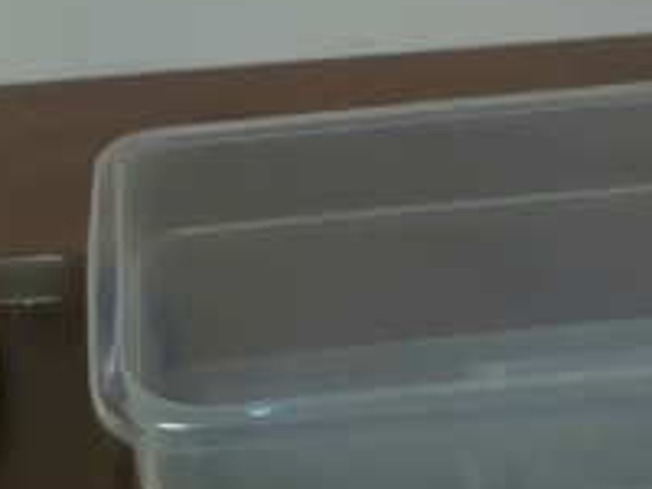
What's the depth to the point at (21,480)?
Its depth is about 33 cm.

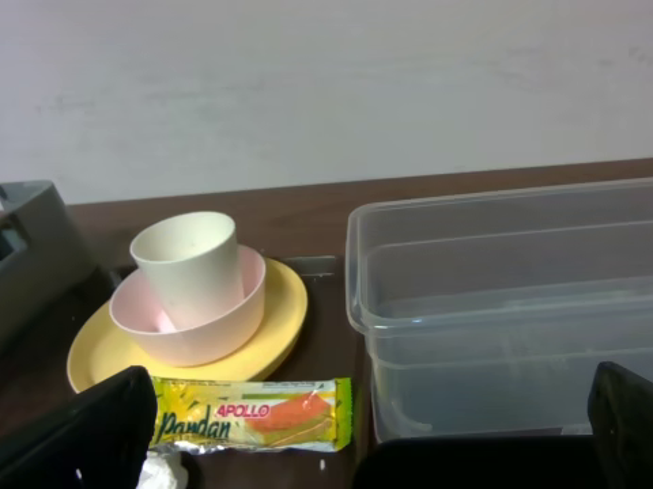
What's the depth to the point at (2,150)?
Its depth is about 65 cm.

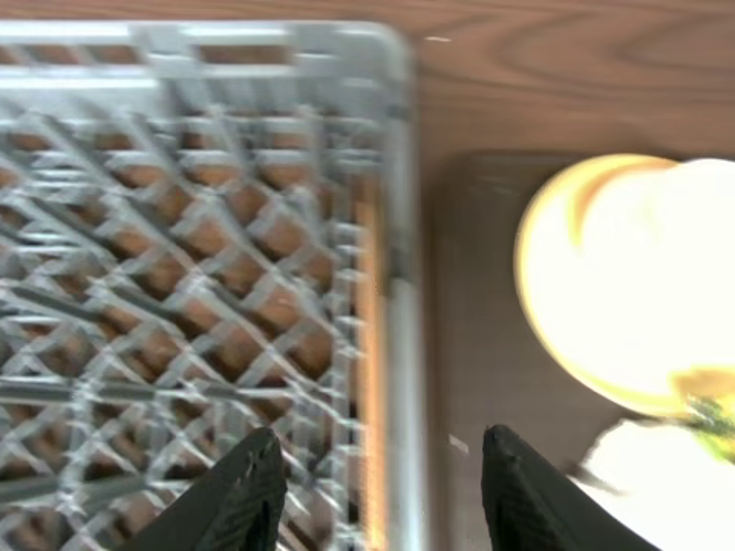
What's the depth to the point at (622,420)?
Its depth is about 33 cm.

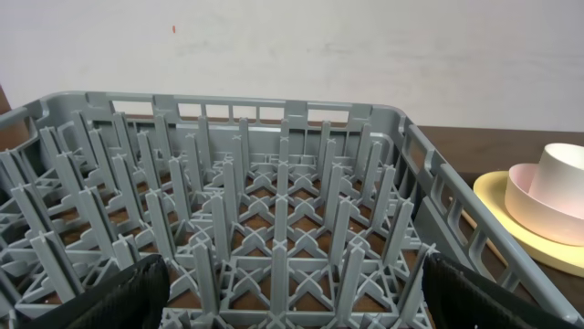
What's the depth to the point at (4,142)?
Its depth is about 34 cm.

